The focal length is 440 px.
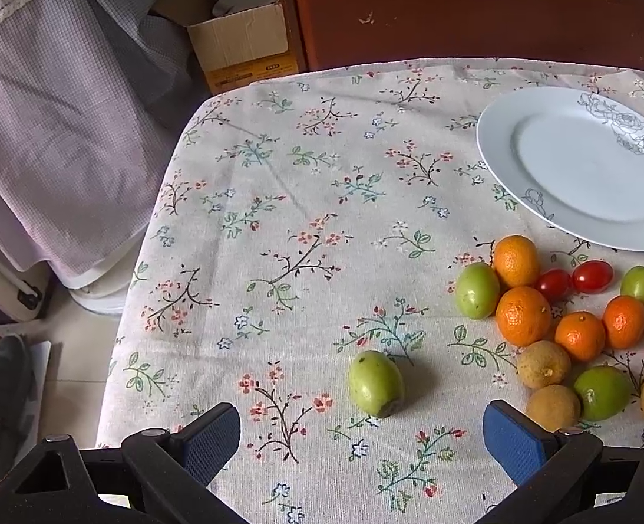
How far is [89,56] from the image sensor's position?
0.42 m

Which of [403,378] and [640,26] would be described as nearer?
[403,378]

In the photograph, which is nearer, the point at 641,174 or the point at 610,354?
the point at 610,354

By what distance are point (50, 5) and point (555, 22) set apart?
1.778 ft

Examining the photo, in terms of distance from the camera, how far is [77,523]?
0.06m

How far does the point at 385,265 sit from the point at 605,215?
173 mm

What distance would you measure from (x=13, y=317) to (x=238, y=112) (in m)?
0.62

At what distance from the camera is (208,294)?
290mm

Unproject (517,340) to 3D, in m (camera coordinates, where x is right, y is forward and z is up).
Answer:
(0.106, 0.221, -0.042)

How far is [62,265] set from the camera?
55.7 cm

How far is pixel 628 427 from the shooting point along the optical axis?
185 millimetres

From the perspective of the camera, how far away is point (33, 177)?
487mm

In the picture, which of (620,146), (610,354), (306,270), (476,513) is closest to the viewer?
(476,513)

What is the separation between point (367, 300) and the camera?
0.880 feet

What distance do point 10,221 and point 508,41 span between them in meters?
0.68

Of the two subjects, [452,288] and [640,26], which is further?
[640,26]

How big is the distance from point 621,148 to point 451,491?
326 millimetres

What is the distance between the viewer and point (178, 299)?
0.940 ft

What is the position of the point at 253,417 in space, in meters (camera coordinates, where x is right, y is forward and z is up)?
(-0.039, 0.232, -0.085)

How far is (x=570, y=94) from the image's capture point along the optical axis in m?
0.36

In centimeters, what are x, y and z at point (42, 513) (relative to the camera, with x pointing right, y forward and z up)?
(-5.1, 5.6, -4.2)

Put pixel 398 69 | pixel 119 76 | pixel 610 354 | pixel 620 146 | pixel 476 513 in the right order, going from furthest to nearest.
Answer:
pixel 119 76 → pixel 398 69 → pixel 620 146 → pixel 610 354 → pixel 476 513

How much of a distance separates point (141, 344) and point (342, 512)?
16.4 centimetres
